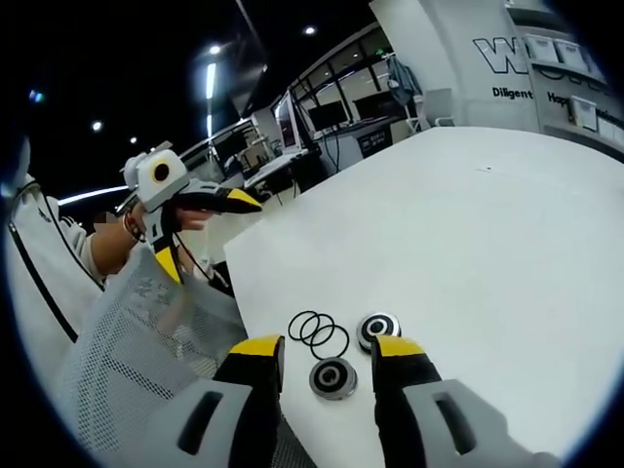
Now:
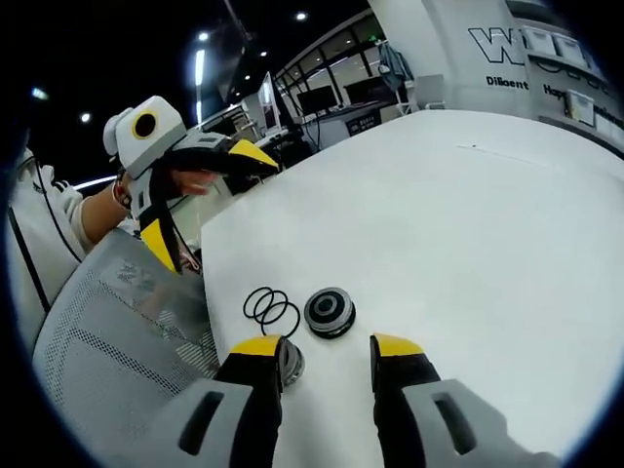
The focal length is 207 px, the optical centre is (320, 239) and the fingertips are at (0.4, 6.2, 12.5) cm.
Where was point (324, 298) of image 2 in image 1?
[374, 321]
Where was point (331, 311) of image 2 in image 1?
[382, 333]
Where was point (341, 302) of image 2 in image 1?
[390, 324]
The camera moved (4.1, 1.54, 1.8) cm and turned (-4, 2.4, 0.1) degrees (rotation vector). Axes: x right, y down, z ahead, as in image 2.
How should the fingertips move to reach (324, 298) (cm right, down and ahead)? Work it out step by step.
Match in image 1: (374, 321)
Lens distortion: too large to triangulate
Depth ≈ 17.0 cm
Right of the camera ≈ 0.3 cm
Down from the camera ≈ 5.0 cm
Offset = (right, down, depth) - fingertips = (0.3, 5.0, 17.0) - (0.4, 6.2, 12.5) = (-0.1, -1.2, 4.5) cm
If I closed now, would that point be between the fingertips? no
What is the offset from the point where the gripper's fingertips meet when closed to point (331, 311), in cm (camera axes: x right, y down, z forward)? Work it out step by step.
Match in image 1: (382, 333)
Lens distortion: too large to triangulate
Depth ≈ 15.7 cm
Right of the camera ≈ 0.8 cm
Down from the camera ≈ 5.7 cm
Offset = (right, down, depth) - fingertips = (0.8, 5.7, 15.7) - (0.4, 6.2, 12.5) = (0.4, -0.5, 3.2) cm
If I closed now, would that point be between the fingertips? no
